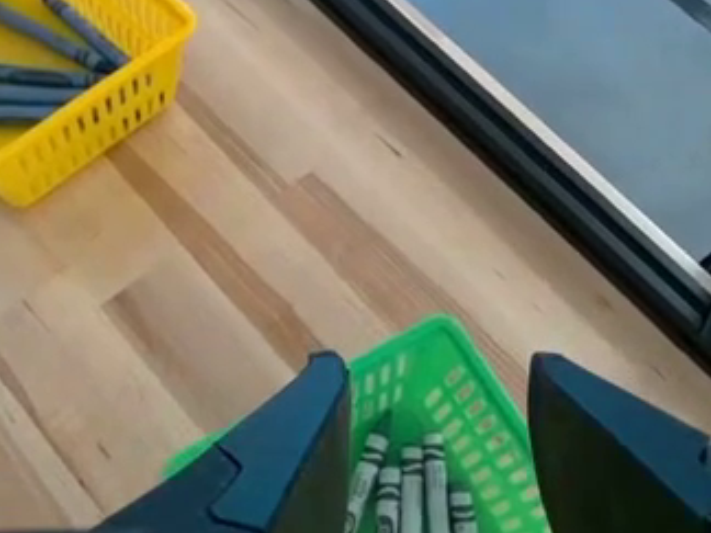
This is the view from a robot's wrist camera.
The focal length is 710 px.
distance left right from fingers to the green bin located at (468, 413)? Answer in mm. Answer: 21 millimeters right, more or less.
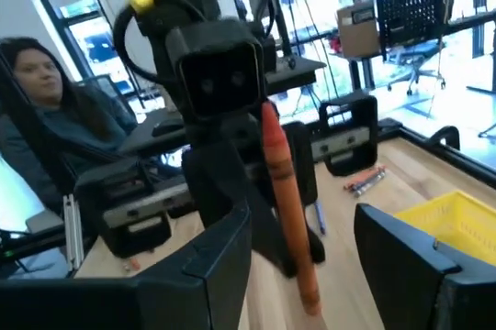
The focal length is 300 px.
distance left right from fingers to the yellow bin located at (480, 229)? Answer in mm. Answer: 237 millimeters right, more or less.
